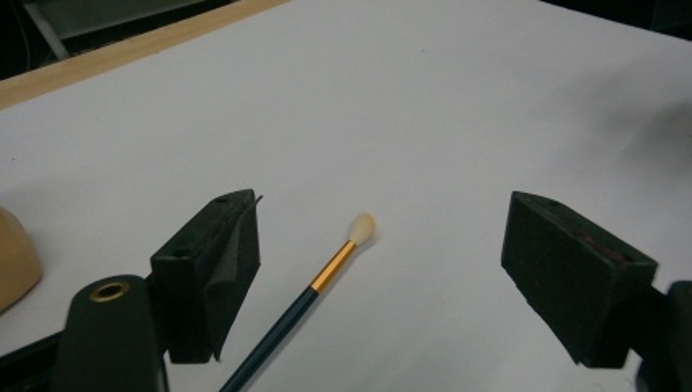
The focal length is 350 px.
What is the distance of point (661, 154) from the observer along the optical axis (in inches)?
10.09

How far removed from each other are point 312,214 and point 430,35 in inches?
10.39

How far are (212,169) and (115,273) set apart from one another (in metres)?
0.088

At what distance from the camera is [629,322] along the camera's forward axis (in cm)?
6.7

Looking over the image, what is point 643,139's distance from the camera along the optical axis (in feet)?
0.876

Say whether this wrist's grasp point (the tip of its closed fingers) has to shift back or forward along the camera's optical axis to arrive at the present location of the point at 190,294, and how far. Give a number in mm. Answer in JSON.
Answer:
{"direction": "back", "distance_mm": 46}

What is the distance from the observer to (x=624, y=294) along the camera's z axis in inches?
2.56

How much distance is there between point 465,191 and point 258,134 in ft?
0.511

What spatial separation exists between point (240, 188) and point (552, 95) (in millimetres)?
271

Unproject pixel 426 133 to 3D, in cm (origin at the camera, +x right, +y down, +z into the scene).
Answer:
(6.3, -4.8, 27.0)

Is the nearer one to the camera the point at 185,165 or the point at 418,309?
the point at 418,309

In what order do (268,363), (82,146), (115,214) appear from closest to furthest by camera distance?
1. (268,363)
2. (115,214)
3. (82,146)

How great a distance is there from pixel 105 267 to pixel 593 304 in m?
0.222

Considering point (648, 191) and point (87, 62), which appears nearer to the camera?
point (648, 191)

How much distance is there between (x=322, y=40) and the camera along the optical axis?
14.37 inches

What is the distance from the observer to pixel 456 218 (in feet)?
0.716

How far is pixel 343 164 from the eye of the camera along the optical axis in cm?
24.8

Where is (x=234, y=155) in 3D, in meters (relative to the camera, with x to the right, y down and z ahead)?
(-0.079, -0.028, 0.253)

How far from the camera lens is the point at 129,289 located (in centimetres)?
6.3

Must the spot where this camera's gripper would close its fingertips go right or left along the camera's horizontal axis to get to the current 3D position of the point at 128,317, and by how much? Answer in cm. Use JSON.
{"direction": "left", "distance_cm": 4.6}

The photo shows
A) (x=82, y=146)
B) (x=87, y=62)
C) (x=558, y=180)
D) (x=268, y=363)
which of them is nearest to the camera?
(x=268, y=363)

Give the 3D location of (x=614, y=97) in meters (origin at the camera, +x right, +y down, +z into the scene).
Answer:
(0.234, -0.085, 0.303)

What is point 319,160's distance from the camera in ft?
0.821

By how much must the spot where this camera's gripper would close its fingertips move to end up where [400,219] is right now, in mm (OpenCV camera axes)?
(24, 8, 105)

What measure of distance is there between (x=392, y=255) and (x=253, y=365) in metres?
0.091

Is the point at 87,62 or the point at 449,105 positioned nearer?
the point at 449,105

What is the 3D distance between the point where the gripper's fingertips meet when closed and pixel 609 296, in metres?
0.062
